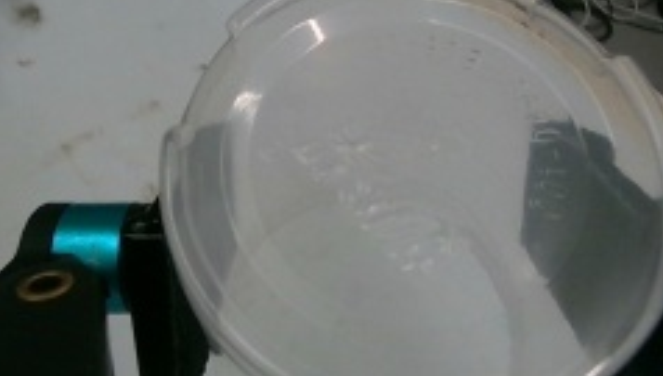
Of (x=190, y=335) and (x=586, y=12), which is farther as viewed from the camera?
(x=586, y=12)

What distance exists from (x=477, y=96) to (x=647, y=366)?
4.5 centimetres

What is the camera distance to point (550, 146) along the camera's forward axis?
88mm

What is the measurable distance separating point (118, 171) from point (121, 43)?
0.12m

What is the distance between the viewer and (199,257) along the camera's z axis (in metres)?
0.08

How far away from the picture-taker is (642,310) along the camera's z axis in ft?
0.25

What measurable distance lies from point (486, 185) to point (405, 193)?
12 millimetres

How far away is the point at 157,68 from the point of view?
0.46 meters

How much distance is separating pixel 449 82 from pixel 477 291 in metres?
0.03

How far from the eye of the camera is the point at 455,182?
8.7cm

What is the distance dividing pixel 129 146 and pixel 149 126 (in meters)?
0.02

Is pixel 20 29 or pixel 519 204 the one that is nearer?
pixel 519 204

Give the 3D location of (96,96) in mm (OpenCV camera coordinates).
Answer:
(-175, -69, 442)

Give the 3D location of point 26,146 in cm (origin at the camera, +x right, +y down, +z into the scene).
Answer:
(-21.2, -2.9, 41.4)

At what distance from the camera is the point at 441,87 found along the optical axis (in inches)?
3.57

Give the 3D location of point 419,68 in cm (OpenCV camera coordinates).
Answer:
(1.3, -1.8, 9.2)

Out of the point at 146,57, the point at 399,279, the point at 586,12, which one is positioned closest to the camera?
the point at 399,279

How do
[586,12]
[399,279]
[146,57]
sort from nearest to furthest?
[399,279], [146,57], [586,12]

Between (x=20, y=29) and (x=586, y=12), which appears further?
(x=586, y=12)

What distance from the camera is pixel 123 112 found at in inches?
17.17

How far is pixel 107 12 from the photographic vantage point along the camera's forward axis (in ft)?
1.60

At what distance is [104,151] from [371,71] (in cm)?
36.4

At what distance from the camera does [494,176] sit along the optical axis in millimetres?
87
